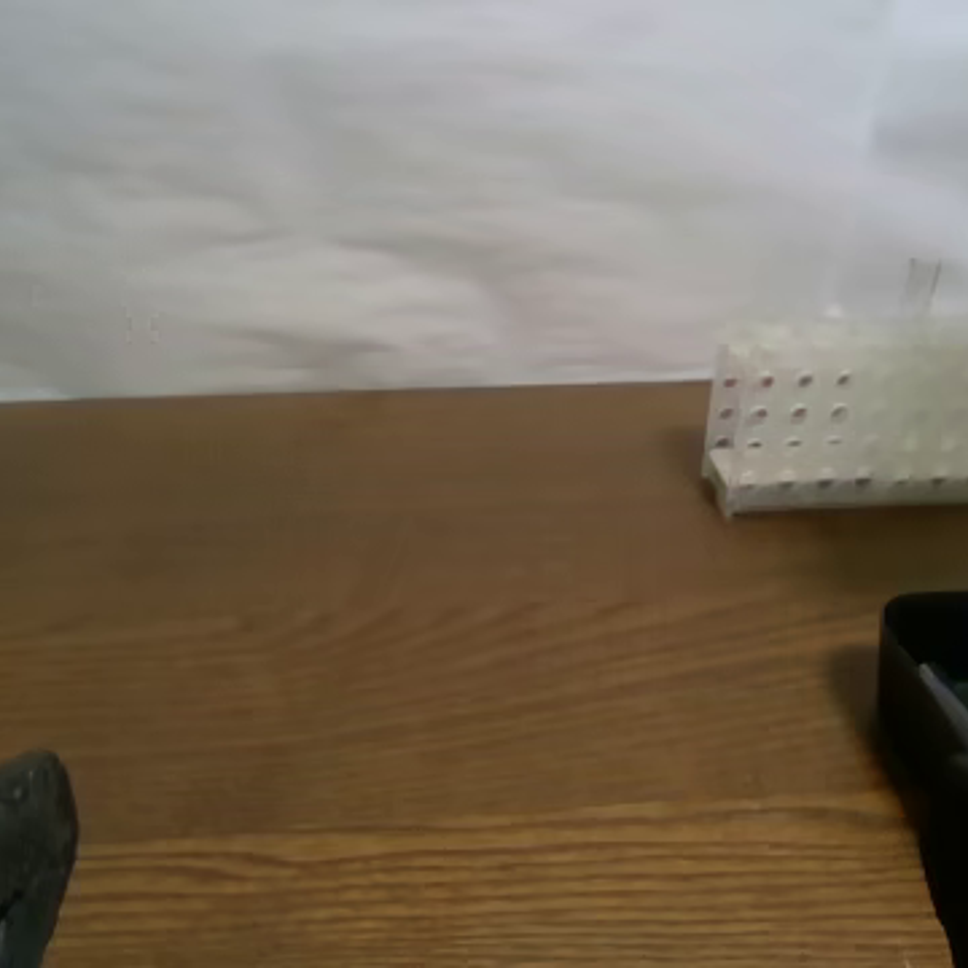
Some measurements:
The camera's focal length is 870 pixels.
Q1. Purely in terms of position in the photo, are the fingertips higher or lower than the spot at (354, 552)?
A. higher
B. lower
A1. B

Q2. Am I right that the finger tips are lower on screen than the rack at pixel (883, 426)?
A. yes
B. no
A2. A

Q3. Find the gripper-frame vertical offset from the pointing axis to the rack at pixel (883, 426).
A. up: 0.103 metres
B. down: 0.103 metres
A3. B

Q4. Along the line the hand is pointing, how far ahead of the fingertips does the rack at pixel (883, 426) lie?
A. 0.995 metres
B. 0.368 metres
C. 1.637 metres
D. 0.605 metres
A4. B

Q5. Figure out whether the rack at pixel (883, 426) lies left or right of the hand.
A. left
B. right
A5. B

